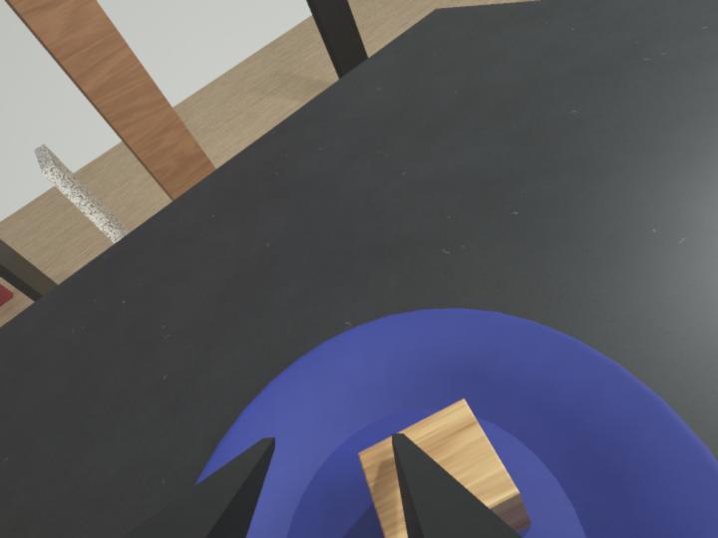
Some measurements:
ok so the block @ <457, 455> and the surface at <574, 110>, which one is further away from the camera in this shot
the surface at <574, 110>
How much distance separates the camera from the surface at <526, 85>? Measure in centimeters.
approximately 41 cm
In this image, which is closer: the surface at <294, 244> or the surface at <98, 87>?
the surface at <294, 244>
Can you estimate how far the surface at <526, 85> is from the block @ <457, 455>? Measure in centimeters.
approximately 36 cm
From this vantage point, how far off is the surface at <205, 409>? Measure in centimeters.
approximately 28 cm
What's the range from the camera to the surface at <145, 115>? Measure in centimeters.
approximately 126 cm
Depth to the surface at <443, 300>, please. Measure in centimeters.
approximately 27 cm
